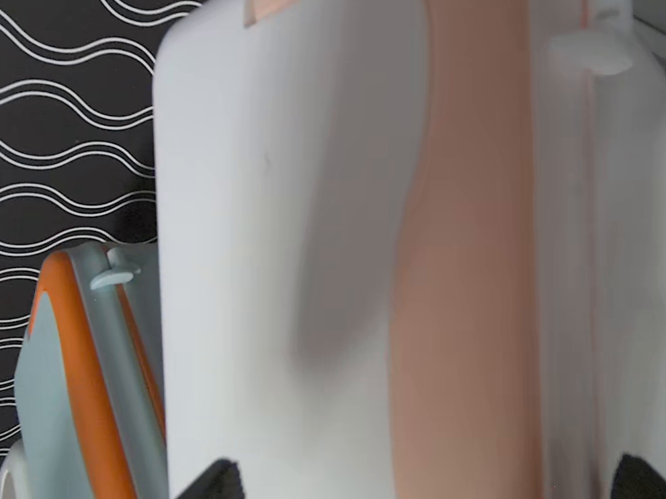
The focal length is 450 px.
Prompt: Checking: how far is the spot at pixel (234, 360) from my camera right now?
Response: Somewhere near 149 mm.

Prompt: Camera distance of the spot at pixel (448, 285)?
Response: Approximately 85 mm.

Prompt: How much depth separates the spot at pixel (512, 46) from the spot at pixel (328, 176)?
Response: I'd say 36 mm.

Prompt: the depth at the spot at pixel (308, 307)?
Response: It's roughly 121 mm from the lens.

Prompt: which is deeper the spot at pixel (129, 476) or the spot at pixel (339, 234)
Response: The spot at pixel (129, 476) is the farther one.

Prompt: What's the 3D distance the spot at pixel (339, 234) to the spot at pixel (308, 307)?
Response: About 21 mm, straight-line.

